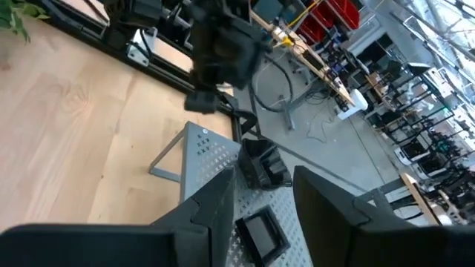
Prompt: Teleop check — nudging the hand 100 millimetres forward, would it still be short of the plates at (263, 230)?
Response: Yes.

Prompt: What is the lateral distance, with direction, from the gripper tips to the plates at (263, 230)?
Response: That's 0.9 inches to the right.

